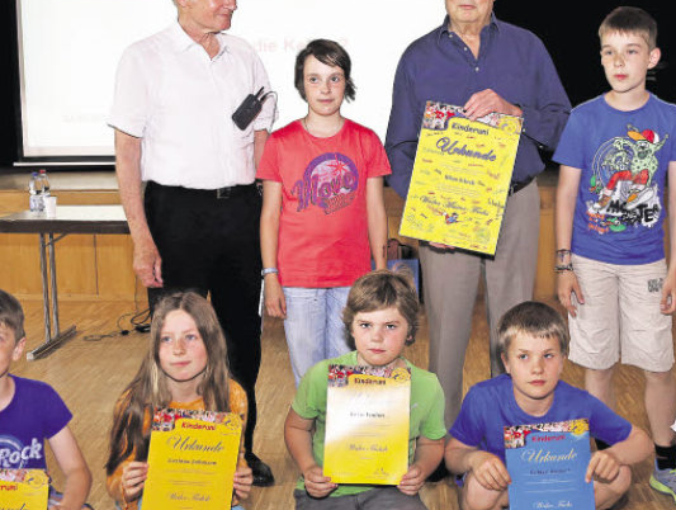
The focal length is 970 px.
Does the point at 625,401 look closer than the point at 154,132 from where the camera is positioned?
No

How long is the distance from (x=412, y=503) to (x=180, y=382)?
597mm

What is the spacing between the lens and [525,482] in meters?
2.08

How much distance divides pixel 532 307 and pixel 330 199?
2.45ft

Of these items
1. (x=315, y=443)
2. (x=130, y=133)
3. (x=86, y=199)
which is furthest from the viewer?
(x=86, y=199)

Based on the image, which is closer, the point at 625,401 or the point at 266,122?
the point at 266,122

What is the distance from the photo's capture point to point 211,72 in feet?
9.09

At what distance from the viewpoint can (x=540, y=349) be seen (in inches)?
83.1

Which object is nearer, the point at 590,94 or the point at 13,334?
the point at 13,334

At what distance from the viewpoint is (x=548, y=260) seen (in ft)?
17.9

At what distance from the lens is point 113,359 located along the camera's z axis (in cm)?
442

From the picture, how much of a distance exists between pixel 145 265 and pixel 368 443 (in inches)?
37.6

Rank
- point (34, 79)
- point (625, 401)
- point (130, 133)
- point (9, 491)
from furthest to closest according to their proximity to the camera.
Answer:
point (34, 79) → point (625, 401) → point (130, 133) → point (9, 491)

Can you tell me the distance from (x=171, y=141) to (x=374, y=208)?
596mm

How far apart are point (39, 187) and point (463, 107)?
289 cm

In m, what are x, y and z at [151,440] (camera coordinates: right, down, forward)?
(-0.39, 0.39, 2.03)

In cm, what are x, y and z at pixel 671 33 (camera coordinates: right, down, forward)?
(255, -169, 740)

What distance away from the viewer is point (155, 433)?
6.65 feet

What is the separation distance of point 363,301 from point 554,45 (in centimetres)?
570

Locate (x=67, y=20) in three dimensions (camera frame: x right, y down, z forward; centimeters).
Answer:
(-177, -153, 651)

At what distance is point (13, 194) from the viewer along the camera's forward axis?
18.6 feet

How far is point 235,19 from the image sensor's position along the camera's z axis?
20.9 feet

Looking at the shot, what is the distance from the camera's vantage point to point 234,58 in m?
2.83
